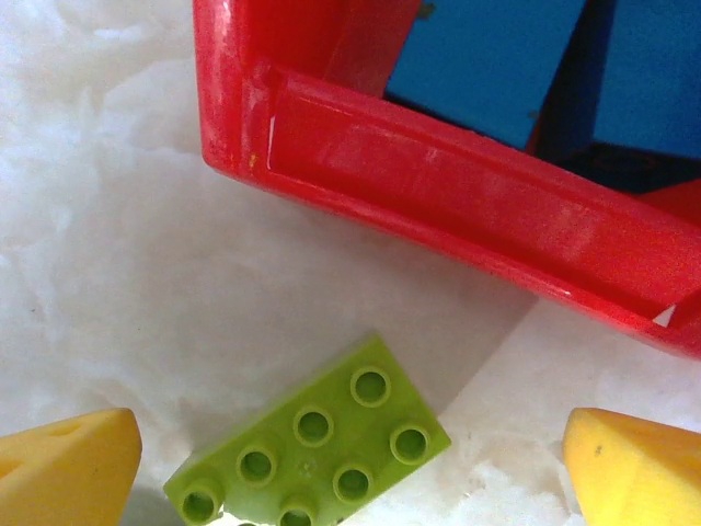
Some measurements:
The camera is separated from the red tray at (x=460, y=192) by 8 cm.
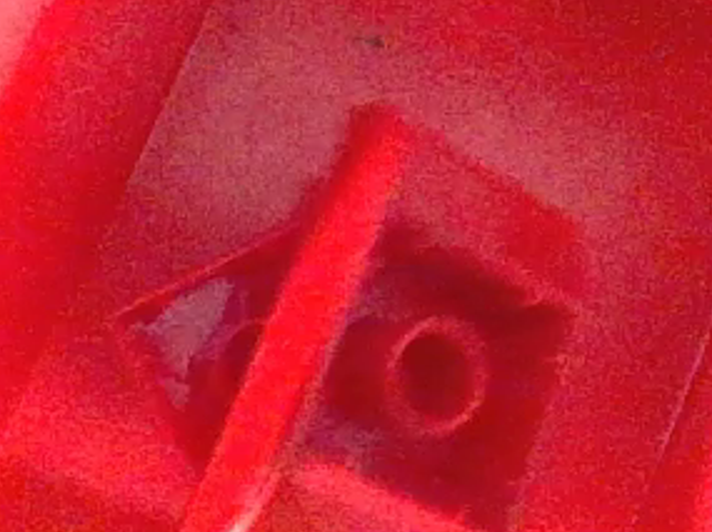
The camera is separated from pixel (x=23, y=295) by 12 cm.
